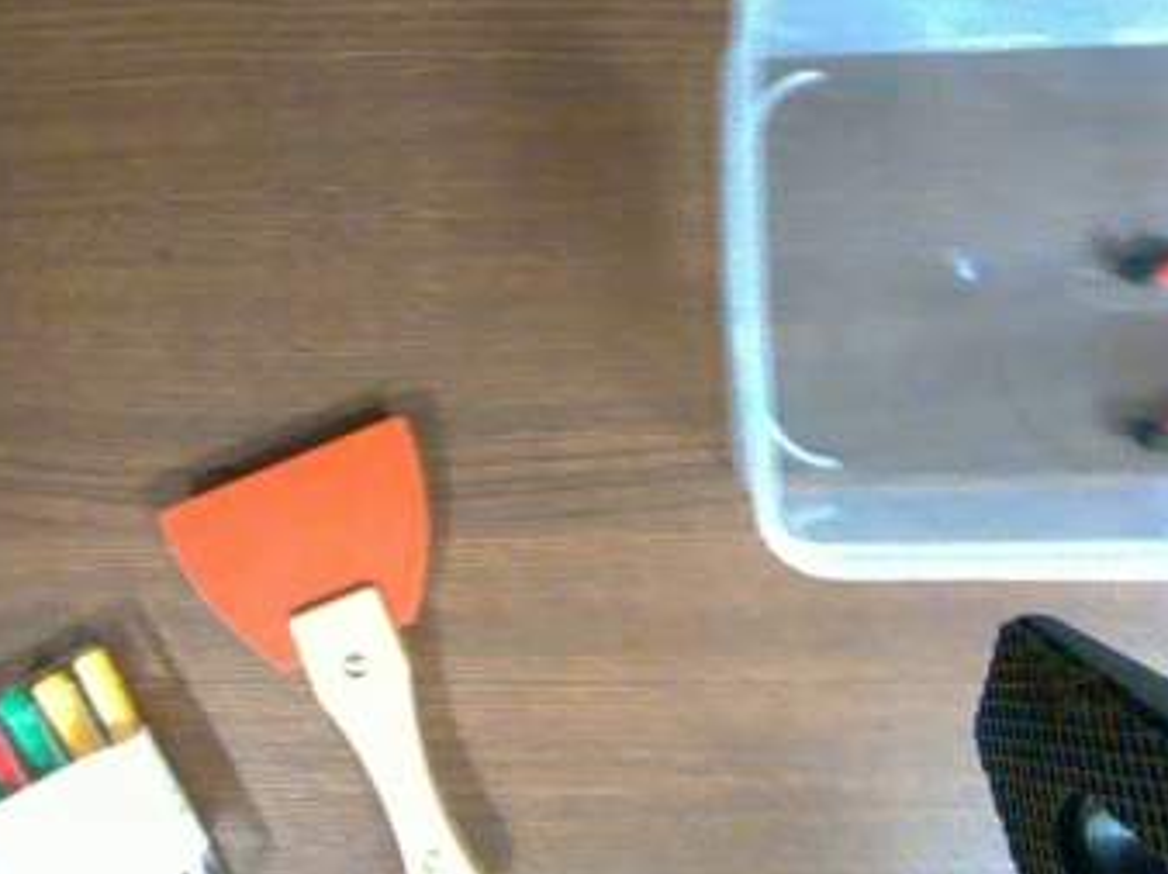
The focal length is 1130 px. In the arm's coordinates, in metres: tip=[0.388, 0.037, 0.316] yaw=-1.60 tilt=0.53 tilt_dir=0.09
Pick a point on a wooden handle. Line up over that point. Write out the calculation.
Wooden handle: pixel (343, 630)
Where the gripper would land: (513, 438)
Offset right in the picture ≈ -0.060 m
Offset up in the picture ≈ -0.069 m
Picture right, in the arm's axes = (cos(yaw), sin(yaw)) = (cos(-1.60), sin(-1.60)) = (-0.029, -1.000)
Picture up, in the arm's axes = (-sin(yaw), cos(yaw)) = (1.000, -0.029)
Move = offset right * picture right + offset up * picture up = -0.060 * (-0.029, -1.000) + (-0.069) * (1.000, -0.029) = (-0.067, 0.062) m
New position = tip + move = (0.388, 0.037) + (-0.067, 0.062) = (0.321, 0.099) m
Length of the move = sqrt((-0.067)^2 + 0.062^2) = 0.091 m
Lined up to begin with (within 0.02 m)? 0.091 >= 0.02, so no
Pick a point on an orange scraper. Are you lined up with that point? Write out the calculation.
Orange scraper: pixel (298, 544)
Where the gripper would land: (513, 438)
Offset right in the picture ≈ -0.077 m
Offset up in the picture ≈ -0.038 m
Picture right, in the arm's axes = (cos(yaw), sin(yaw)) = (cos(-1.60), sin(-1.60)) = (-0.029, -1.000)
Picture up, in the arm's axes = (-sin(yaw), cos(yaw)) = (1.000, -0.029)
Move = offset right * picture right + offset up * picture up = -0.077 * (-0.029, -1.000) + (-0.038) * (1.000, -0.029) = (-0.036, 0.078) m
New position = tip + move = (0.388, 0.037) + (-0.036, 0.078) = (0.352, 0.115) m
Length of the move = sqrt((-0.036)^2 + 0.078^2) = 0.086 m
Lined up (within 0.02 m)? 0.086 >= 0.02, so no
